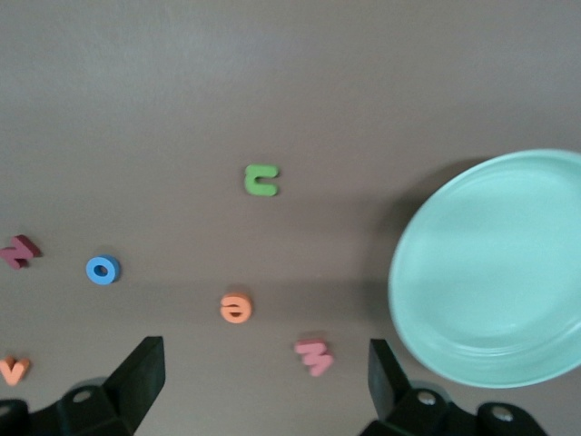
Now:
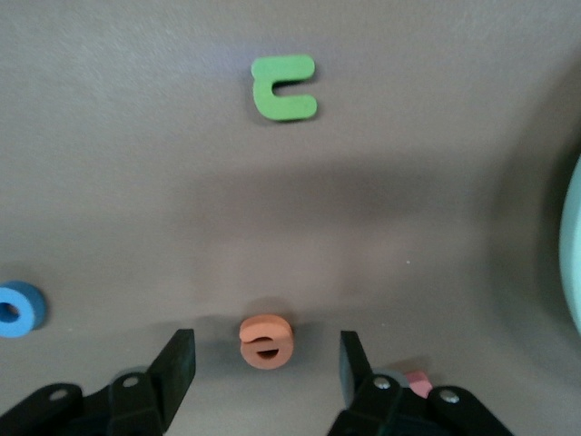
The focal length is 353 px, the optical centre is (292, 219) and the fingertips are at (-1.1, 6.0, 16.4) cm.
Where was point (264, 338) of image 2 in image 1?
[234, 305]
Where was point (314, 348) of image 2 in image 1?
[263, 315]
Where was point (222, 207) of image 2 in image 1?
[221, 233]
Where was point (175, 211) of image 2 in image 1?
[196, 232]
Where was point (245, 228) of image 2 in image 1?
[232, 245]
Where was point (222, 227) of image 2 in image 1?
[220, 243]
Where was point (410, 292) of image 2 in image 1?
[319, 292]
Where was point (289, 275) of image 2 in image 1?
[253, 273]
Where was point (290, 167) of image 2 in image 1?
[259, 217]
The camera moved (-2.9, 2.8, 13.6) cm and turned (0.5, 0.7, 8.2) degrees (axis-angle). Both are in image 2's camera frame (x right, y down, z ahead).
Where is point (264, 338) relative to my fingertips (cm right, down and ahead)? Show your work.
In image 1: (234, 305)
Lens distortion: small, but the parallax is too slight for a reliable depth
Depth by eye ≈ 16.8 cm
Right of the camera = (x − centre x) × depth / focal length = (264 − 292) × 16.8 / 353 = -1.3 cm
Down from the camera = (y − centre y) × depth / focal length = (338 − 219) × 16.8 / 353 = 5.7 cm
From the fingertips = (right, down, depth) − fingertips = (-1.3, 5.7, 16.8) − (-1.1, 6.0, 16.4) = (-0.2, -0.3, 0.4) cm
If I closed now, would that point be between the fingertips? yes
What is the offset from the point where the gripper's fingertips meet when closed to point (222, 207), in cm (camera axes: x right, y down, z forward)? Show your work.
In image 1: (221, 233)
Lens distortion: small
Corrected for the turn = (221, 233) rotated by (-0.5, -0.7, -8.2) degrees = (219, 246)
Disparity in y = 246 − 207 = 39 px
Pixels from centre = 246 − 219 = 27 px
Depth = (focal length × move down − pixels from centre × move ahead) / disparity = (353 × 2.8 − 27 × 13.6) / 39 = (988.4 − 367.2) / 39 = 621.2 / 39 = 15.9 cm
Right of the camera = (x − centre x) × depth / focal length = (222 − 292) × 15.9 / 353 = -3.2 cm
Down from the camera = (y − centre y) × depth / focal length = (207 − 219) × 15.9 / 353 = -0.5 cm
From the fingertips = (right, down, depth) − fingertips = (-3.2, -0.5, 15.9) − (-1.1, 6.0, 16.4) = (-2.1, -6.5, -0.5) cm
If I closed now, would that point be between the fingertips? no
